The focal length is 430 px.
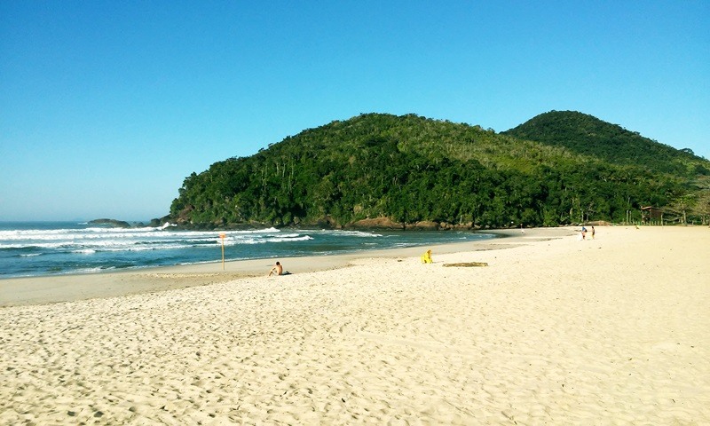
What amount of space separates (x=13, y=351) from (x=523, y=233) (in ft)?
200

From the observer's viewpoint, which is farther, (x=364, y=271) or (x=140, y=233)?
(x=140, y=233)

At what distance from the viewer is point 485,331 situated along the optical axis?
8.06 meters

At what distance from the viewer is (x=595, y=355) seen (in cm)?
665

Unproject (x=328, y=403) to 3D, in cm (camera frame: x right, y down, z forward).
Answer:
(-30, 221, 502)

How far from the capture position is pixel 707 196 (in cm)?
5934

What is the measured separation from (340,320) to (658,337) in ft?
19.1

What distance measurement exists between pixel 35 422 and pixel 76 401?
1.81ft

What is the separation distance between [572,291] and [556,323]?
3.95 m

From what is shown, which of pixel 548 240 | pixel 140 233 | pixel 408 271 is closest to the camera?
pixel 408 271

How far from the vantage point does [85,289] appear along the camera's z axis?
659 inches

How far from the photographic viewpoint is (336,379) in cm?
578

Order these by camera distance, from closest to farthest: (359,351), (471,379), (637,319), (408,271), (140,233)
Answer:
(471,379) → (359,351) → (637,319) → (408,271) → (140,233)

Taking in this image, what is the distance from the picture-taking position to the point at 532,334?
25.7 ft

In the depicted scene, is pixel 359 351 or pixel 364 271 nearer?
pixel 359 351

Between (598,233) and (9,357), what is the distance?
5127 cm

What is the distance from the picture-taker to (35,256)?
101 feet

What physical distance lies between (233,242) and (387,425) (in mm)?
43968

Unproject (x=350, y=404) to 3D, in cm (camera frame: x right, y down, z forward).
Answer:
(-6, 221, 499)

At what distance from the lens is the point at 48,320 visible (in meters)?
9.59

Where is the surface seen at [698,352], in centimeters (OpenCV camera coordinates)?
(532, 217, 670)

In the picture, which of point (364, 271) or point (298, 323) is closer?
point (298, 323)

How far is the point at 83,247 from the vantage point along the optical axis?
3906 centimetres
